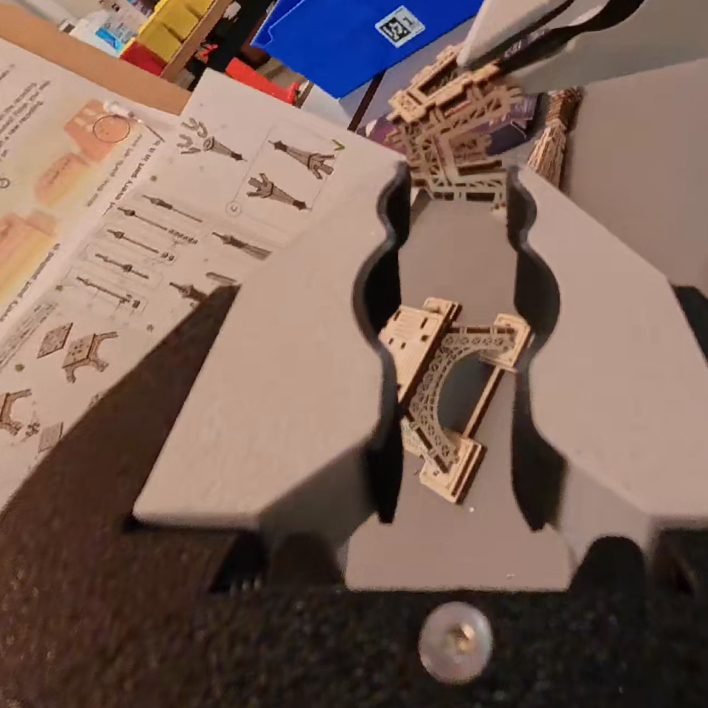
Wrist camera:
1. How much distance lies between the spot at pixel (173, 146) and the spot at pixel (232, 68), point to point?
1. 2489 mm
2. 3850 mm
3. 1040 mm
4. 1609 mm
1
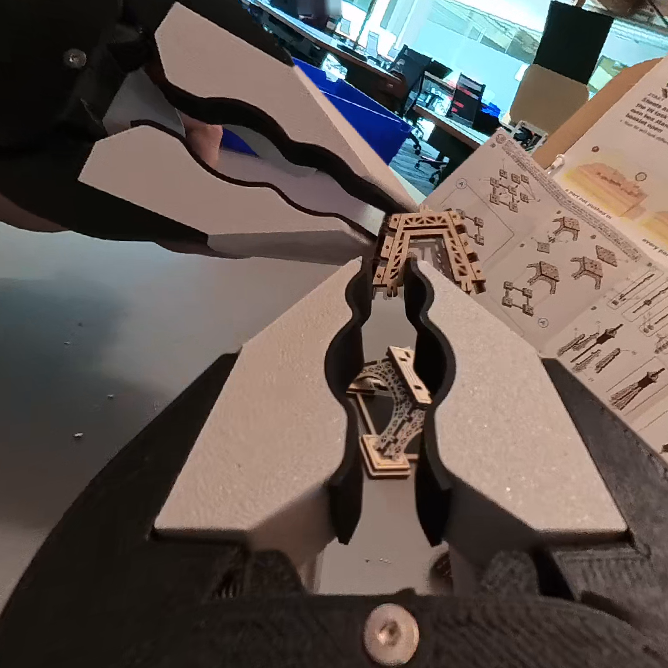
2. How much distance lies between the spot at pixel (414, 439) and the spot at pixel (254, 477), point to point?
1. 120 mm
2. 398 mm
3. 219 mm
3
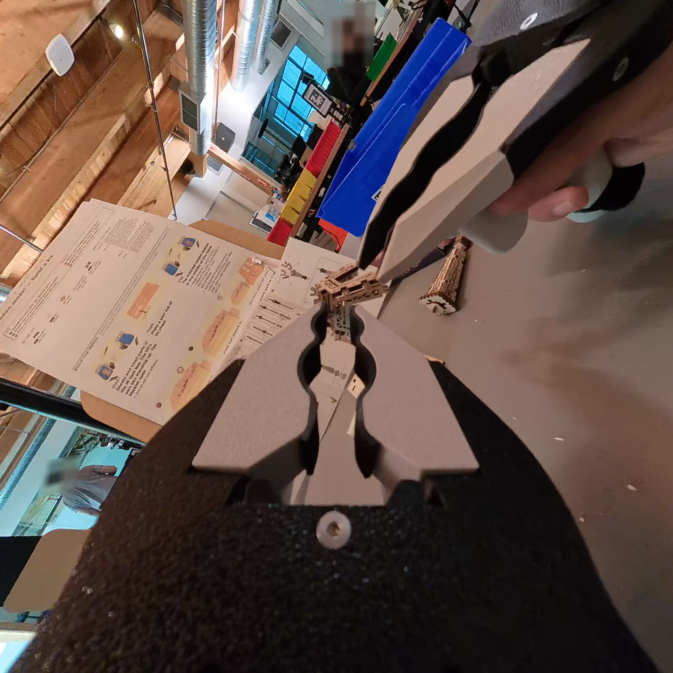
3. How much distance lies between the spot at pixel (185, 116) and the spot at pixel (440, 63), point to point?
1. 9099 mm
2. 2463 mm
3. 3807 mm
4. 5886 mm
4
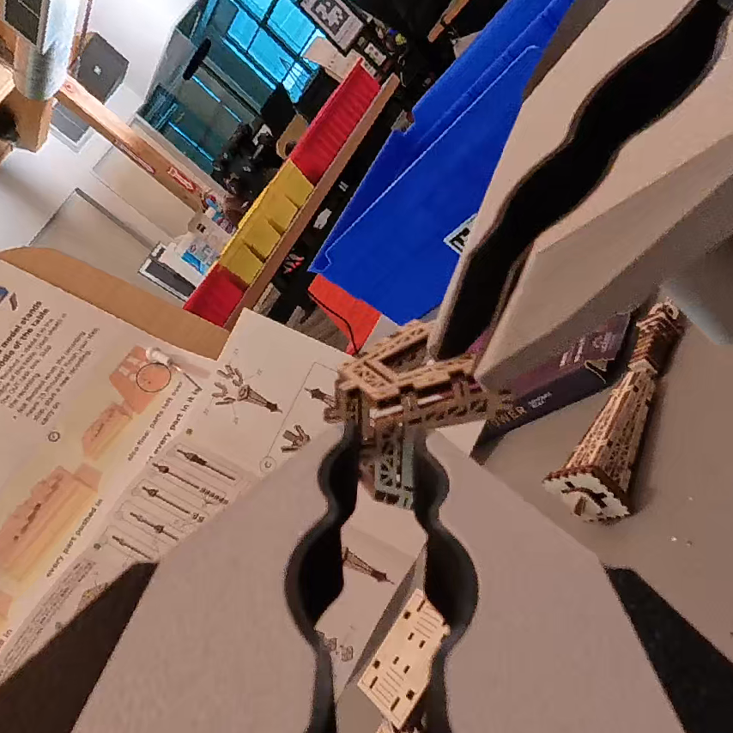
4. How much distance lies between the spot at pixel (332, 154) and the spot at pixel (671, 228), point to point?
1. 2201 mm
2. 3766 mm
1
